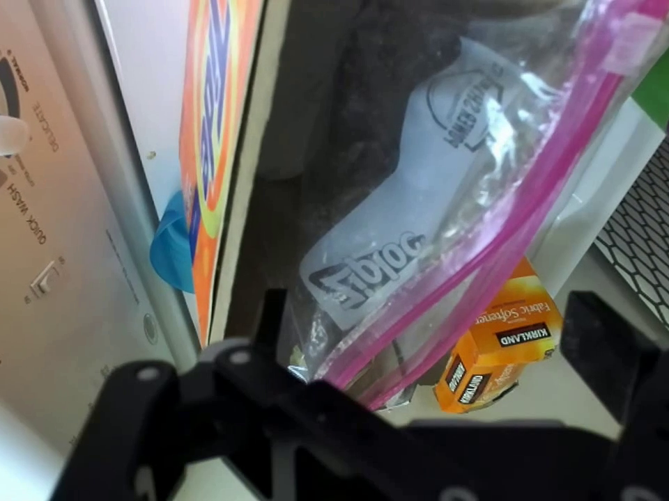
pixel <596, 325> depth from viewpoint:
14.0 cm
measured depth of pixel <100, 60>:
32.8 cm
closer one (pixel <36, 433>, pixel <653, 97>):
pixel <36, 433>
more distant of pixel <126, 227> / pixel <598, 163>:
pixel <598, 163>
